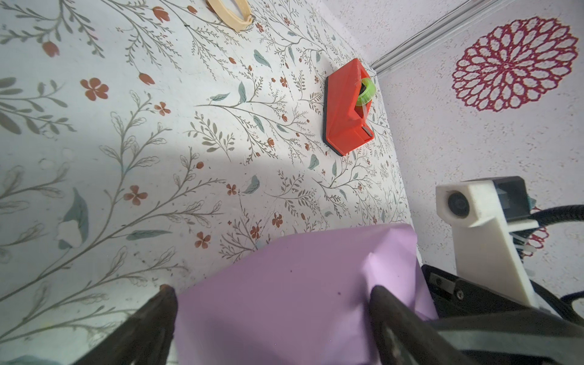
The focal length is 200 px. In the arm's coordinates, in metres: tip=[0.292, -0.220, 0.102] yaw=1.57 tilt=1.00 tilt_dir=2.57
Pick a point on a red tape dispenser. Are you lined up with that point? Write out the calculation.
Red tape dispenser: pixel (349, 86)
Where the gripper would land if lowered straight down: (191, 280)
Gap right in the image ~ 0.223 m
Gap up in the image ~ 0.279 m
Image right, in the arm's axes = (cos(yaw), sin(yaw)) = (cos(1.57), sin(1.57)) = (0.001, 1.000)
Image up, in the arm's axes = (-sin(yaw), cos(yaw)) = (-1.000, 0.001)
Move = gap right * image right + gap up * image up = 0.223 * (0.001, 1.000) + 0.279 * (-1.000, 0.001) = (-0.279, 0.223) m
Goal = tip + move = (0.292, -0.220) + (-0.279, 0.223) = (0.013, 0.003) m
Length of the move = sqrt((-0.279)**2 + 0.223**2) = 0.357 m
Lined up (within 0.02 m)? 0.357 >= 0.02, so no
